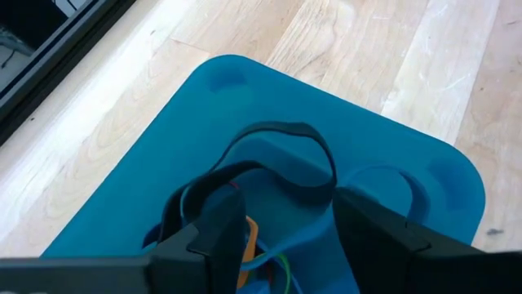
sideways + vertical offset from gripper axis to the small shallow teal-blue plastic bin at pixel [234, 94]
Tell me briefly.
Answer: Move 3 cm left and 3 cm up.
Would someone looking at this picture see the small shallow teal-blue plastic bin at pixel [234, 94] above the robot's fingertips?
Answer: Yes.
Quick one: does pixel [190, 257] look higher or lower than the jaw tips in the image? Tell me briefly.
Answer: In the image, pixel [190, 257] appears lower than the jaw tips.
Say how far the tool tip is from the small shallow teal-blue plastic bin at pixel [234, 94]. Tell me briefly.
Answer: I estimate 11 cm.
